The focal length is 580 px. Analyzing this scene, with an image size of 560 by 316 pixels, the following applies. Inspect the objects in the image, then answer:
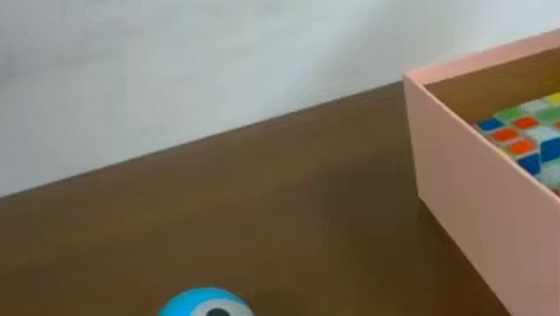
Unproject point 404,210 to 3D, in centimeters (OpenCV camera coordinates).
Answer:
(9.4, 3.9, 42.6)

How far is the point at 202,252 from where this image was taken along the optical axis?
440 millimetres

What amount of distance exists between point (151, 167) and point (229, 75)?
124 mm

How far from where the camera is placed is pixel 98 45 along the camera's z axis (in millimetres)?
570

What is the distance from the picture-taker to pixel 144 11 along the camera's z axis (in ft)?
1.850

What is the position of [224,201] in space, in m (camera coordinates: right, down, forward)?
(-0.047, 0.038, 0.500)

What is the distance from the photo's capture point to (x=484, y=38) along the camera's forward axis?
63.7 cm

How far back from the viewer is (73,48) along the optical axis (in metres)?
0.567

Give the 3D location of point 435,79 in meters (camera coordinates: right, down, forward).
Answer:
(0.106, -0.054, 0.390)

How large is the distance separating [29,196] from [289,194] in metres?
0.289

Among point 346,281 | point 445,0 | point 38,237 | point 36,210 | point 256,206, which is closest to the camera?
point 346,281

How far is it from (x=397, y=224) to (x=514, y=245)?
0.138 metres

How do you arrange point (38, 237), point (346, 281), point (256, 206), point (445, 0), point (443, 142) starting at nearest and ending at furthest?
point (443, 142), point (346, 281), point (256, 206), point (38, 237), point (445, 0)

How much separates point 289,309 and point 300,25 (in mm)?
328

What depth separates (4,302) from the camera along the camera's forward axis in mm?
446

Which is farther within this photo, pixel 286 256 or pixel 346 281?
pixel 286 256

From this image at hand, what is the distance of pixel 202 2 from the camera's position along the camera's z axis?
57.0 centimetres

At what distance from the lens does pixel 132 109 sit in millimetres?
602

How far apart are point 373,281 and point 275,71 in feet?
0.999

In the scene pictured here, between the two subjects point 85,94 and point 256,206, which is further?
point 85,94

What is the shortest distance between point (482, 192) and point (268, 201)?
0.716ft

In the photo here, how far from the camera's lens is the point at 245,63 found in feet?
1.974
